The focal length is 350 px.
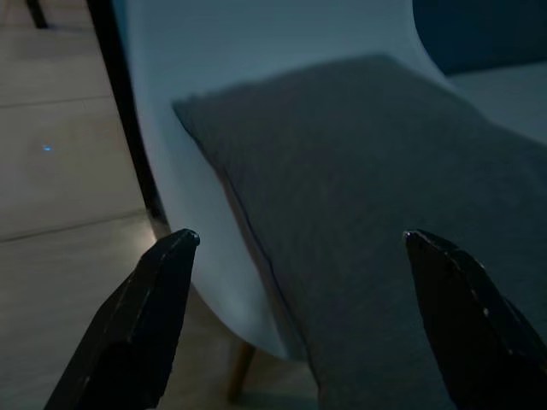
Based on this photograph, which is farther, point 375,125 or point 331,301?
point 375,125

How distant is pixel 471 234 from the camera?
257mm

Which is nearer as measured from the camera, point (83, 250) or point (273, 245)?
point (273, 245)

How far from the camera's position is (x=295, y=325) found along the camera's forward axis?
0.259 metres

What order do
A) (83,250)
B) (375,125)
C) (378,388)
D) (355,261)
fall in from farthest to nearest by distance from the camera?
(83,250), (375,125), (355,261), (378,388)

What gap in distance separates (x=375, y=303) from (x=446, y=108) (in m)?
0.247

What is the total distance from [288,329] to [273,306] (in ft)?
0.068

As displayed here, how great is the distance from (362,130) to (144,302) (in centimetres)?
30.1

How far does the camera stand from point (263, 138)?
0.346 m

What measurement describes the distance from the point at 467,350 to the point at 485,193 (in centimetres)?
26.1

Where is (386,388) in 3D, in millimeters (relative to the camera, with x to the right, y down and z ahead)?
(64, 107, 200)

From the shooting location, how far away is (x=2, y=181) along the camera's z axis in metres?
0.868

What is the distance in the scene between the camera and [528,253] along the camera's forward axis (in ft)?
0.867

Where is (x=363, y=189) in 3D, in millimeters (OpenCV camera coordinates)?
(71, -11, 284)

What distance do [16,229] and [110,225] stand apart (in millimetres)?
206

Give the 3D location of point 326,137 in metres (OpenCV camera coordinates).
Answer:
(0.047, -0.062, 0.328)

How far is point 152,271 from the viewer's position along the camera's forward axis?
0.081 m

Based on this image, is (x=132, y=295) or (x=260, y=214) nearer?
(x=132, y=295)

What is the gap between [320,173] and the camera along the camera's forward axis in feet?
0.969

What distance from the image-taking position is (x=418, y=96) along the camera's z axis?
15.16 inches

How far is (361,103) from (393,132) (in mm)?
56

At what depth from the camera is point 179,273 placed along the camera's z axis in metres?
0.093

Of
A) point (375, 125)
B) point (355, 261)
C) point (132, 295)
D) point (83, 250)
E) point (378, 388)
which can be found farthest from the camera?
point (83, 250)
